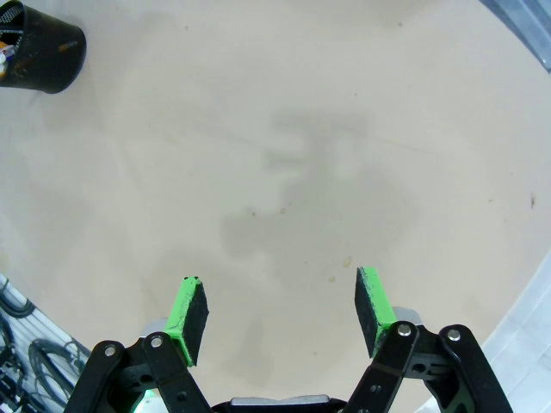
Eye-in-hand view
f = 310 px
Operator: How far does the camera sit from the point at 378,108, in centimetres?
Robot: I'd say 25.9 cm.
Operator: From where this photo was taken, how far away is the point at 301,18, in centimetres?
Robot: 24.3 cm or so.
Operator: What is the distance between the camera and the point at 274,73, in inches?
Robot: Looks like 10.1 in.
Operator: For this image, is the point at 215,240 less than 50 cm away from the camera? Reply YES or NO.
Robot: YES
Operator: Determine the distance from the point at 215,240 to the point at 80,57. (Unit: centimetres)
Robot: The distance is about 24.0 cm.
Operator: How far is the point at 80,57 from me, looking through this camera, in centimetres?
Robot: About 24.8 cm from the camera.
